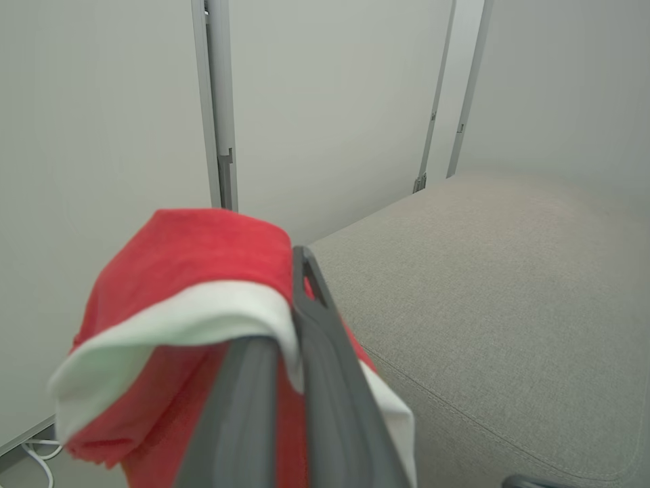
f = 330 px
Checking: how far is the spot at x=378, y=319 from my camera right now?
I'd say 473 millimeters.
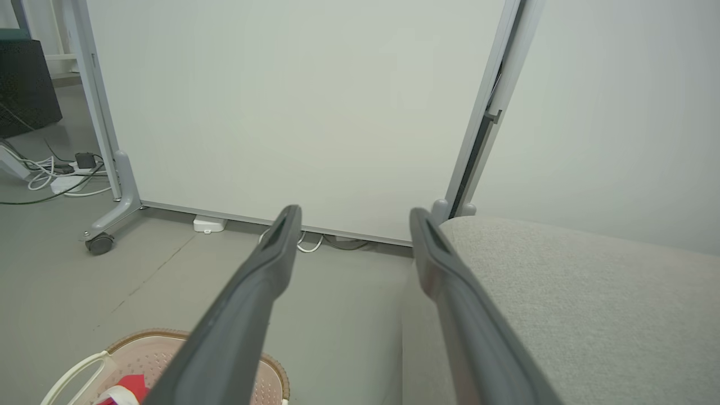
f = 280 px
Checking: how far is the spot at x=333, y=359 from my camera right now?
I'd say 584 millimeters.
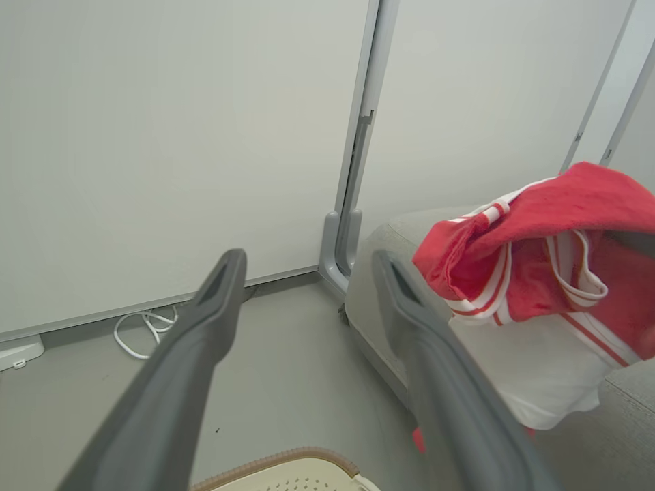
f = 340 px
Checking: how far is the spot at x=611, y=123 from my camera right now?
I'd say 1226 millimeters.
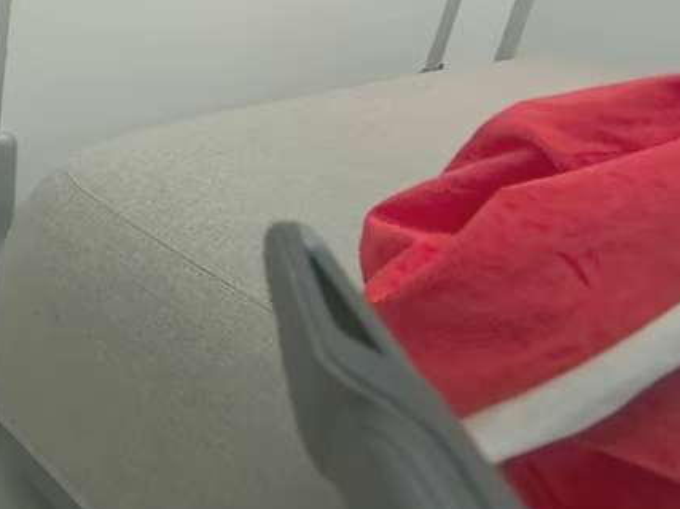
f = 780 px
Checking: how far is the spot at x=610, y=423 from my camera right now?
I'd say 231 millimeters.
